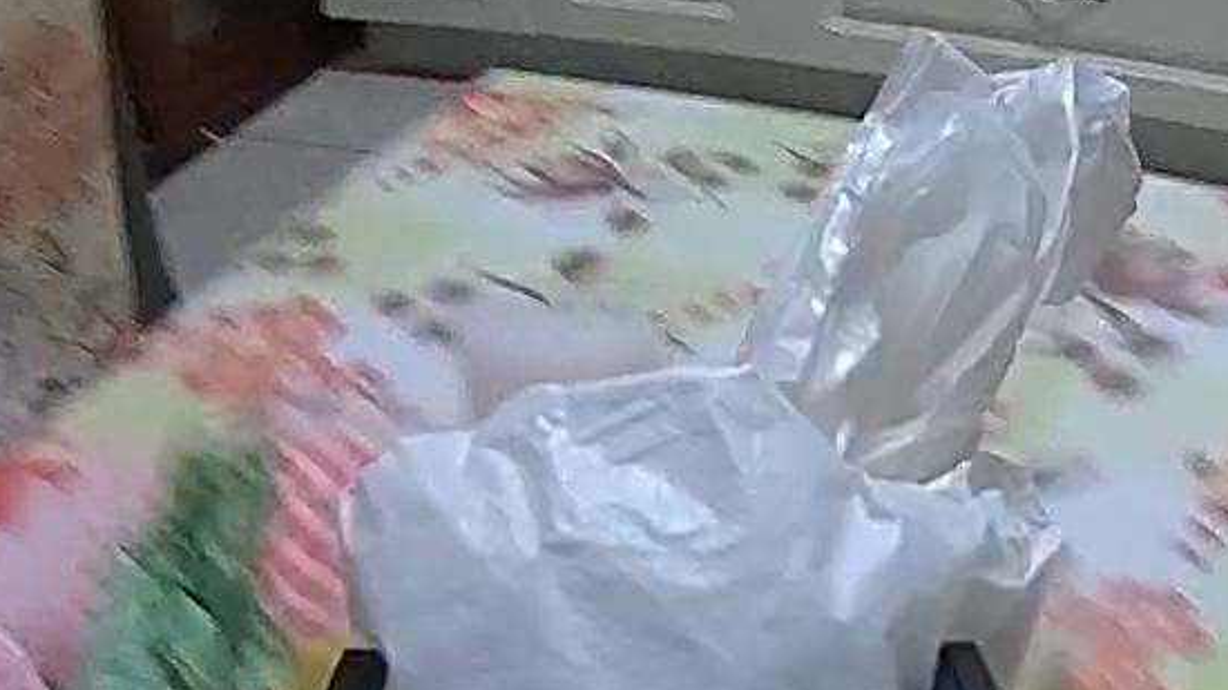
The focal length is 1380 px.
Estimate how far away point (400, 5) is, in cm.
205.1
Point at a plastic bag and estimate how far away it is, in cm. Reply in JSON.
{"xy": [662, 608], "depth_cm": 10.7}
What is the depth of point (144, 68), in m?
1.957
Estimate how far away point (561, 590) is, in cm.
10.7
